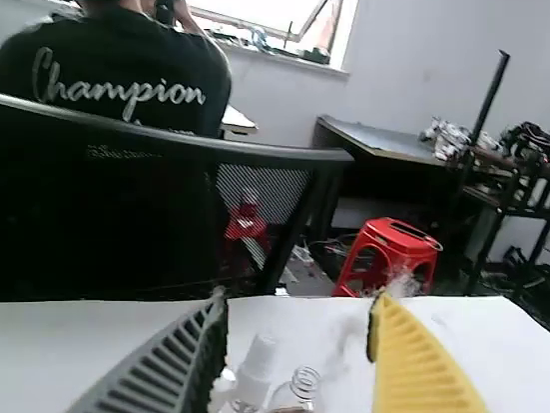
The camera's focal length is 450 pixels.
Q: Estimate how far from the lens point (48,6) is. [m] Answer in JSON.
A: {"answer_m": 1.69}
Q: Range to point (515,287) in m? Answer in JSON.
A: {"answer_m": 2.15}
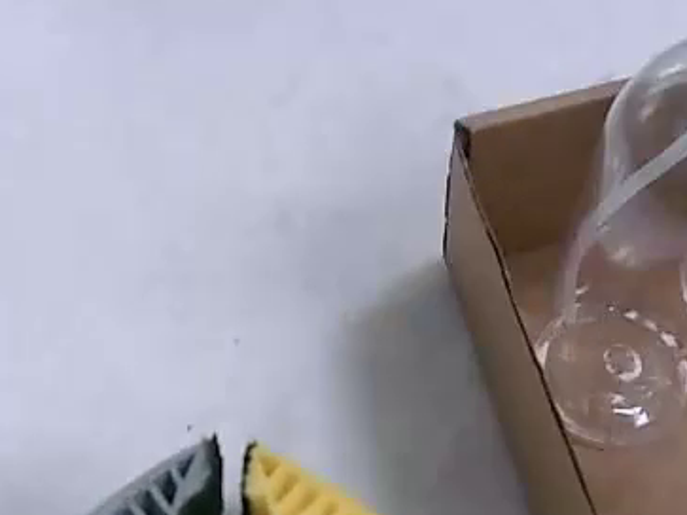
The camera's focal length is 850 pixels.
Q: Estimate how far from the lens the box wall at (513,353) is. [m] Answer in JSON.
A: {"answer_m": 0.17}
Q: Range to point (27,421) in m? Answer in JSON.
A: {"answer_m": 0.20}
